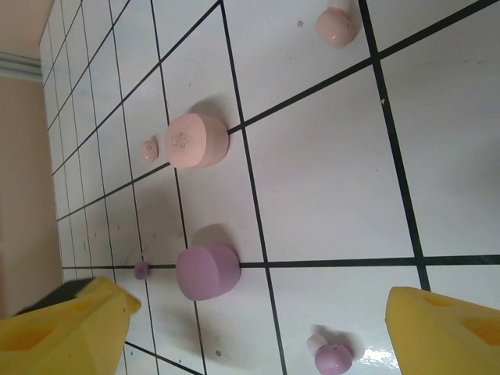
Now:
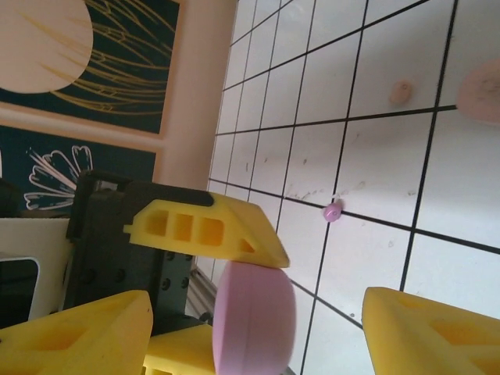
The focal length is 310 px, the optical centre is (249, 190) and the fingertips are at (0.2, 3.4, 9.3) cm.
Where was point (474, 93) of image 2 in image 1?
[170, 147]
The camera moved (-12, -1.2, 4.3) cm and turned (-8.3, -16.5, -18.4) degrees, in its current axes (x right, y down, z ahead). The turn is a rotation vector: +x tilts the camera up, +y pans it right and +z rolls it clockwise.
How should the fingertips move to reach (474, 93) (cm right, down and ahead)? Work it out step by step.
In image 1: (170, 147)
Lens distortion: small
With the camera's turn undone = (170, 147) rotated by (8.3, 16.5, 18.4) degrees = (283, 93)
Parallax in x = 283 - 474 = -191 px
Pixels from centre = 283 - 249 = 34 px
Depth = (focal length * move right - pixels from centre * move ahead) / parallax = (310 * (-12) - 34 * 4.3) / (-191) = (-3720 - 146.2) / (-191) = -3866.2 / (-191) = 20.2 cm
Right of the camera ≈ 14.8 cm
Down from the camera ≈ -6.5 cm
Offset = (right, down, depth) - fingertips = (14.8, -6.5, 20.2) - (0.2, 3.4, 9.3) = (14.6, -9.9, 10.9) cm
If I closed now, would that point be between the fingertips? no
